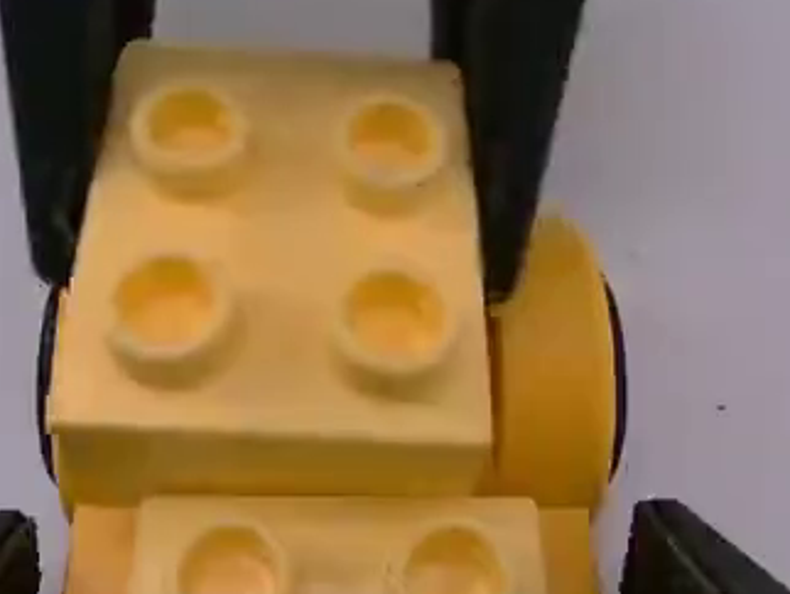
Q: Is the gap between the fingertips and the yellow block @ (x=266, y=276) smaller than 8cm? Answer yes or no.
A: yes
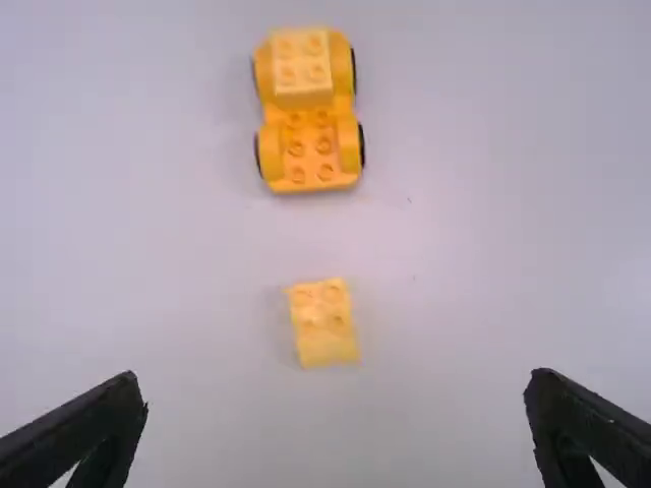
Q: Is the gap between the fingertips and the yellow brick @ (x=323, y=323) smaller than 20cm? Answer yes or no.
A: yes
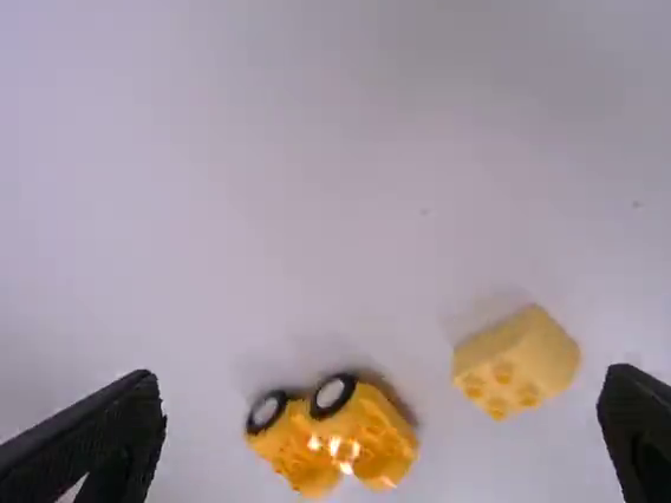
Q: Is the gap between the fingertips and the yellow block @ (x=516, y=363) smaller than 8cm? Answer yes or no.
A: no
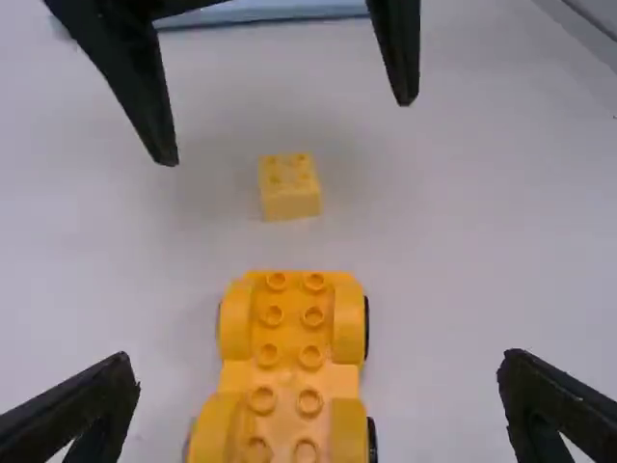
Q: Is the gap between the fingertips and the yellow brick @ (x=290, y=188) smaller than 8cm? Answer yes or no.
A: no
